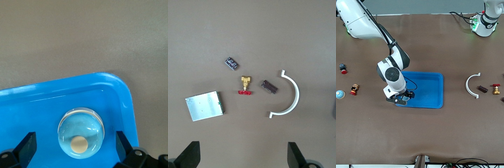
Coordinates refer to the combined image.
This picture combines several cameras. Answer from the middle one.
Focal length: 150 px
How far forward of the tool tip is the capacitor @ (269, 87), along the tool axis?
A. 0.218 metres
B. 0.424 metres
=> B.
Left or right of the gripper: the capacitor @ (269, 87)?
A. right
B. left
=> A.
